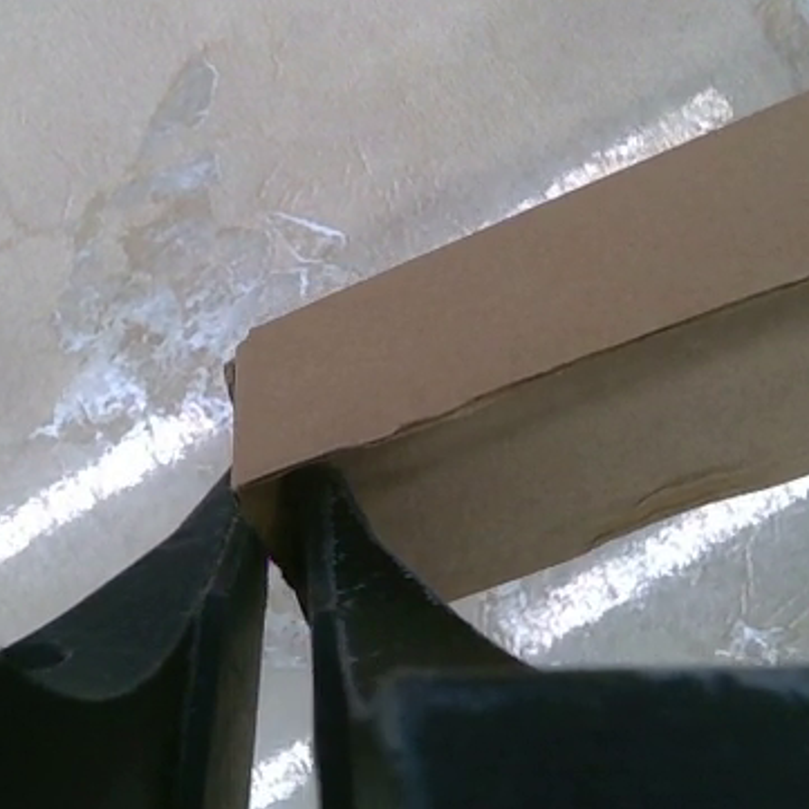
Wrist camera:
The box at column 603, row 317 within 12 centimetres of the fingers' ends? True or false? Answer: true
